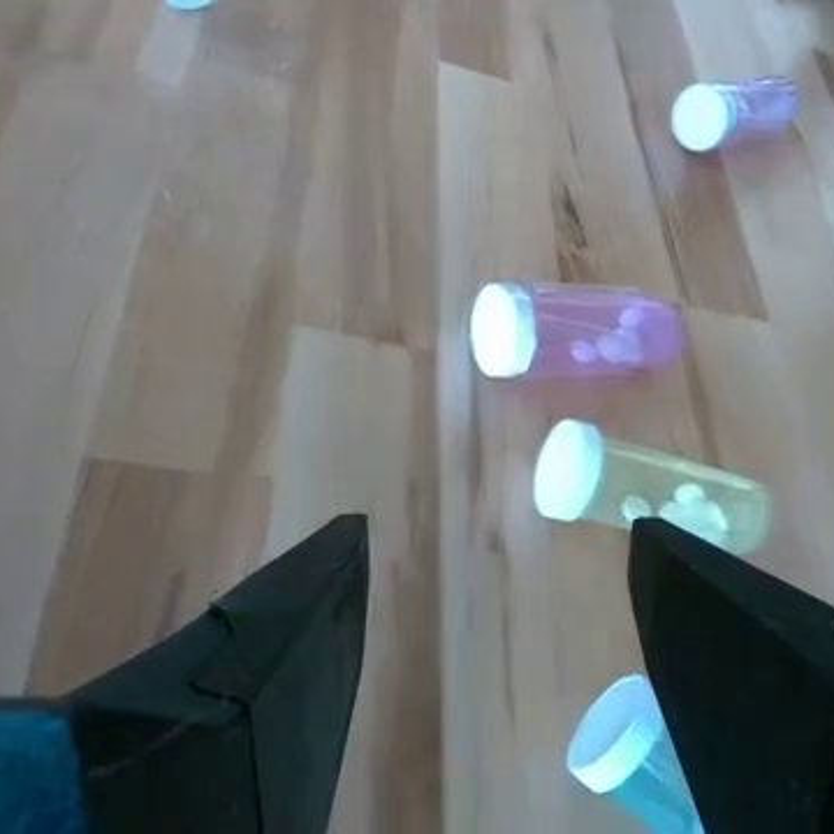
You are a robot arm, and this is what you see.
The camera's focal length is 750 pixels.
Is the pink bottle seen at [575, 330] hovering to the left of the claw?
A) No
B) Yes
A)
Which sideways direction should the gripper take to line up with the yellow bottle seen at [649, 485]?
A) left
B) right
B)
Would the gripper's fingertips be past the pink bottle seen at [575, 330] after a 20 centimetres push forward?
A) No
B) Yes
B)
